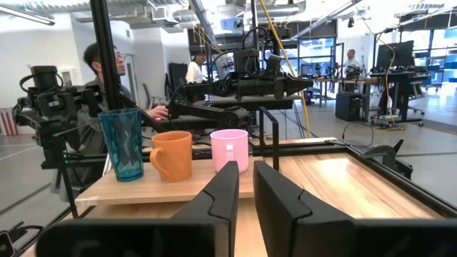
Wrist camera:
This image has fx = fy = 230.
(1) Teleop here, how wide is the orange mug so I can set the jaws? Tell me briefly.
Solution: Around 9.1 cm, I'd say.
